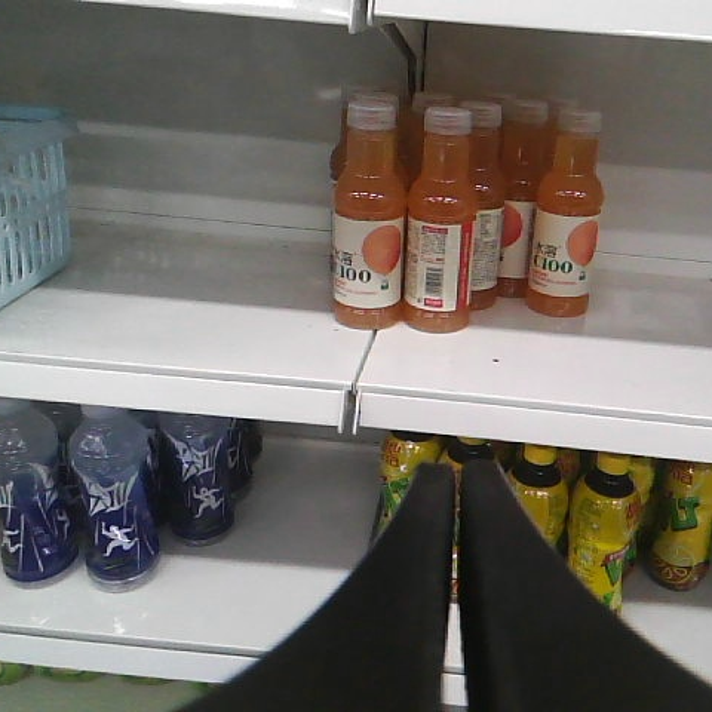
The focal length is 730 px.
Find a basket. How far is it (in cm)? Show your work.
Pixel: (27, 233)
Endpoints: (29, 107), (29, 289)
Size in pixels = 289 - 107 = 182 px
Real size ≈ 18.4 cm
Depth = focal length × real size / size in pixels = 730 × 18.4 / 182 = 73.8 cm
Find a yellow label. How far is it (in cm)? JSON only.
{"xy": [543, 503], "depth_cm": 69.7}
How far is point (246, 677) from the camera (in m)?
0.063
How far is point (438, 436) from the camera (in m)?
0.750
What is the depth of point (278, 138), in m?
0.851
